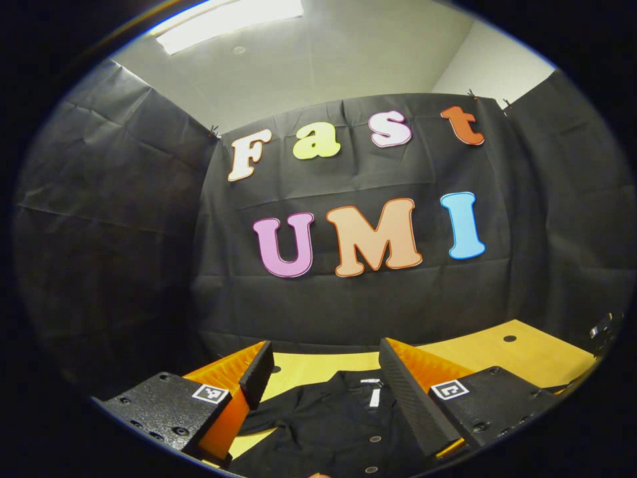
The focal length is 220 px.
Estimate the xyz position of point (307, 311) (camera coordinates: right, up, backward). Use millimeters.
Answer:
(-46, -336, -812)

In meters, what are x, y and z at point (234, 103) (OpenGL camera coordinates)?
(-0.897, 1.615, -1.650)

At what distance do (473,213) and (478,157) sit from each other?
292 millimetres

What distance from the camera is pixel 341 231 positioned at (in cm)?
78.8

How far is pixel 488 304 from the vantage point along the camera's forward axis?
1.886 feet

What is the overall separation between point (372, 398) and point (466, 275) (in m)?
0.585

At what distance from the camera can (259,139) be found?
1031 millimetres

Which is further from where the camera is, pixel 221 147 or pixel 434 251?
pixel 221 147

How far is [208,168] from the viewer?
1.067 meters

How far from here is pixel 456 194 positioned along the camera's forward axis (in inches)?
26.23

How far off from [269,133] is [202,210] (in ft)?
2.004

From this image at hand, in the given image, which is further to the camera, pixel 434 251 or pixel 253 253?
pixel 253 253

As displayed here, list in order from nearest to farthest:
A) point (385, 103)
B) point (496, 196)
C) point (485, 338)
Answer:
1. point (485, 338)
2. point (496, 196)
3. point (385, 103)

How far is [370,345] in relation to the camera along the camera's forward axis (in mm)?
729

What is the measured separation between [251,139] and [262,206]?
518 millimetres

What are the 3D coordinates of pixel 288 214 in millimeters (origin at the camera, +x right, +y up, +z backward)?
(-126, 120, -882)

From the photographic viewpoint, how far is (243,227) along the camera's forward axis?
0.958 metres

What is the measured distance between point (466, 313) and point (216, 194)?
136.8 cm

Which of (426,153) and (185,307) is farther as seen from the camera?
(185,307)

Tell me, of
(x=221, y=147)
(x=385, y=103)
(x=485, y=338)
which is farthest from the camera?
(x=221, y=147)

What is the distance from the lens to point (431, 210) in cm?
69.9

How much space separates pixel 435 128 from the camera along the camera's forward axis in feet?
2.310

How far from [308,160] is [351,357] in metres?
0.928
